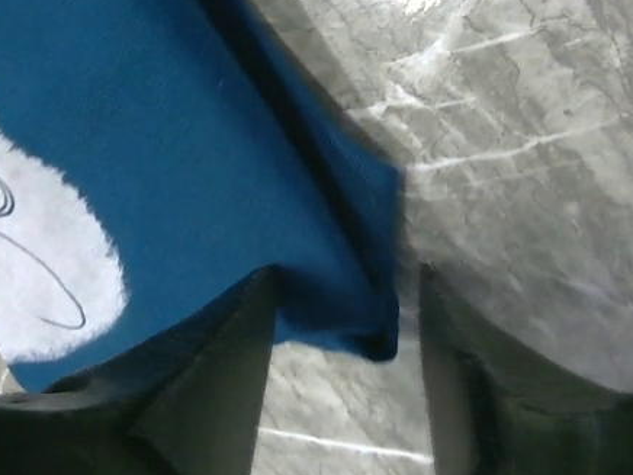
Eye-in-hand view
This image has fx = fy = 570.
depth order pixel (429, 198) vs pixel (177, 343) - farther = pixel (429, 198)
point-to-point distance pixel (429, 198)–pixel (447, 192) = 0.006 m
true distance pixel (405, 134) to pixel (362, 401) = 0.097 m
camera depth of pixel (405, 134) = 0.138 m
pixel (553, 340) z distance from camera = 0.142 m
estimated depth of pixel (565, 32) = 0.108 m
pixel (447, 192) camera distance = 0.139 m
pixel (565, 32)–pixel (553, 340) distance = 0.076 m
